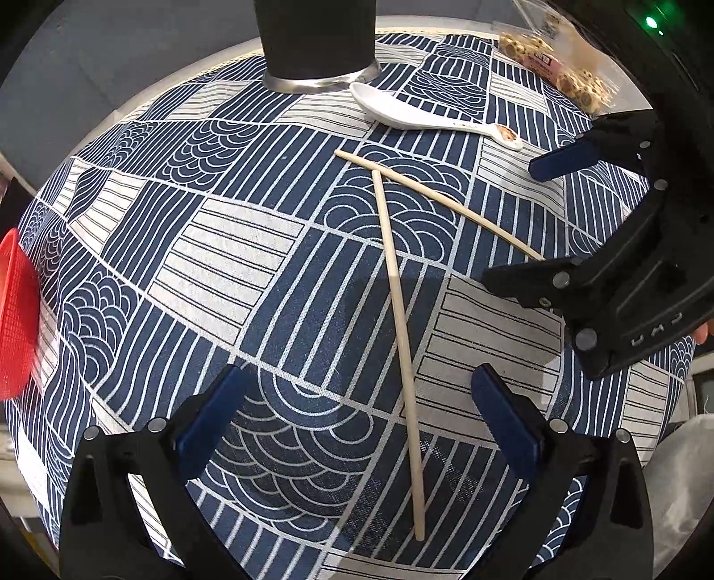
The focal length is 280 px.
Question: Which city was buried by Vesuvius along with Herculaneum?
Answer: Pompeii was buried along with Herculaneum when Vesuvius erupted in 79 AD.

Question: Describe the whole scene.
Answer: A table is covered with a navy and white patterned cloth, with two wooden chopsticks and a white spoon lying on it. A black cylinder with a silver base stands at the back, near a clear bag of small tan pieces, and part of a red object shows at the left. Black gripper jaws with blue pads reach in from the bottom and the right.

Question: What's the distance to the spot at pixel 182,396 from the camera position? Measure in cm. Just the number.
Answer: 10.4

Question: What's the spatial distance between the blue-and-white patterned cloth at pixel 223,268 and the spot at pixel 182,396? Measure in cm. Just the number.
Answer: 6.8

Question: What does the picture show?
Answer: It shows two chopsticks and a white spoon on a patterned tablecloth, with black robotic grippers around them.

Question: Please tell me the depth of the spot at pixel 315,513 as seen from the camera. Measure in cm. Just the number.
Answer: 8.7

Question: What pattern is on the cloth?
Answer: Patchwork of stripes and wave-like arcs

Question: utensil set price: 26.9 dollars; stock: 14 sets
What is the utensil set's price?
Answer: The utensil set costs 26.9 dollars.

